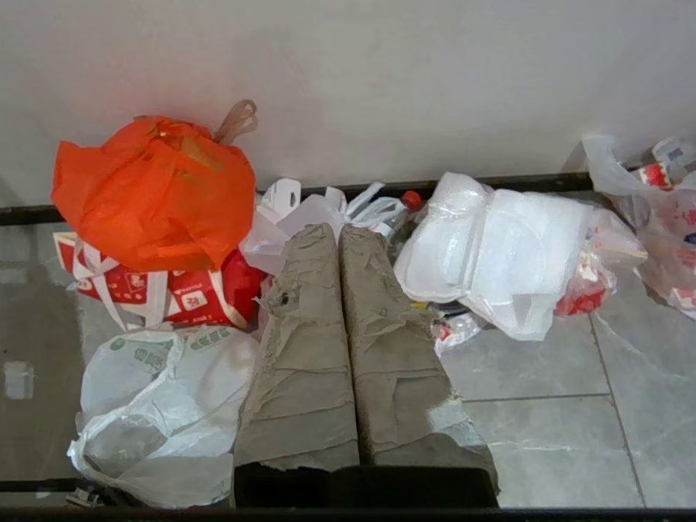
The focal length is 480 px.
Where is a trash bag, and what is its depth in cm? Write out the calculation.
Location: (153, 402)
Edges: (142, 498), (175, 331)
Apparent size = √((175 - 142)² + (498 - 331)²) = 170 px
True size ≈ 18.4 cm
Distance from the camera = focal length · true size / apparent size = 480 · 18.4 / 170 = 52.0 cm
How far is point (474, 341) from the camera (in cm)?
76.2
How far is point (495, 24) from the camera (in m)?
0.536
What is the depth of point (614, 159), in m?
0.717
